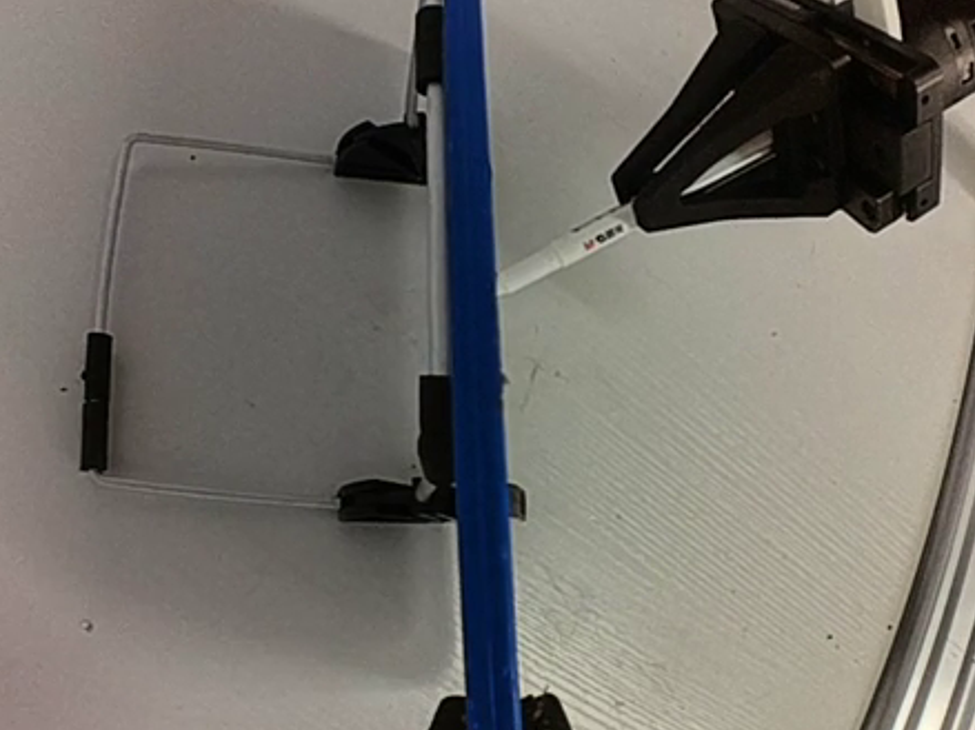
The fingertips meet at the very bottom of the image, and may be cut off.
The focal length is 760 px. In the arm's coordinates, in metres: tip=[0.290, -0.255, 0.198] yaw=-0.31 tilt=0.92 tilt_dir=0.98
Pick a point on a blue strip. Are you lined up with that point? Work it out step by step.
Blue strip: pixel (478, 418)
Where the gripper would land if lowered straight down: (336, 674)
Error right in the picture ≈ -0.012 m (measured in the arm's xy plane; from this camera angle, the point appears right of the landing spot)
Error up in the picture ≈ 0.035 m
Picture right, in the arm's axes = (cos(yaw), sin(yaw)) = (cos(-0.31), sin(-0.31)) = (0.952, -0.305)
Picture up, in the arm's axes = (-sin(yaw), cos(yaw)) = (0.305, 0.952)
Move = error right × picture right + error up × picture up = -0.012 × (0.952, -0.305) + 0.035 × (0.305, 0.952) = (-0.001, 0.037) m
Goal = tip + move = (0.290, -0.255) + (-0.001, 0.037) = (0.289, -0.218) m
Distance to move = √((-0.001)² + 0.037²) = 0.037 m
Lined up (within 0.02 m)? 0.037 ≥ 0.02, so no
